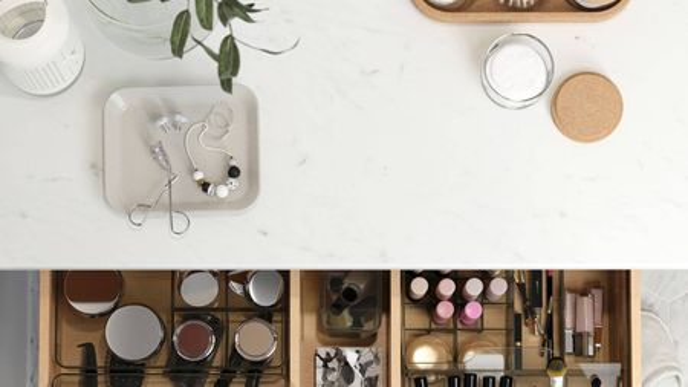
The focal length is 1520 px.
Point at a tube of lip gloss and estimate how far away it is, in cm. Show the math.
Pixel: (598, 315)
Opposite edges: (598, 288), (598, 351)
Apparent size = 351 - 288 = 63 px
Real size ≈ 7.8 cm
Depth = focal length * real size / apparent size = 1520 * 7.8 / 63 = 188.2 cm
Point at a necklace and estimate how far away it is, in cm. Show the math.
Pixel: (231, 161)
Opposite edges: (211, 109), (220, 198)
Apparent size = sqrt((220 - 211)^2 + (198 - 109)^2) = 89 px
Real size ≈ 9.5 cm
Depth = focal length * real size / apparent size = 1520 * 9.5 / 89 = 162.2 cm
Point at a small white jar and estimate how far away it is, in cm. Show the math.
Pixel: (517, 71)
Opposite edges: (500, 104), (534, 37)
Apparent size = sqrt((534 - 500)^2 + (104 - 37)^2) = 75 px
Real size ≈ 7.8 cm
Depth = focal length * real size / apparent size = 1520 * 7.8 / 75 = 158.1 cm
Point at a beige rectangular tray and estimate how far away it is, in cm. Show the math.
Pixel: (149, 175)
Opposite edges: (103, 147), (257, 146)
Apparent size = sqrt((257 - 103)^2 + (147 - 146)^2) = 154 px
Real size ≈ 16.6 cm
Depth = focal length * real size / apparent size = 1520 * 16.6 / 154 = 163.8 cm
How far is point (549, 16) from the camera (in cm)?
158.9
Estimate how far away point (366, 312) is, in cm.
185.2
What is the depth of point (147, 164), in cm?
163.8
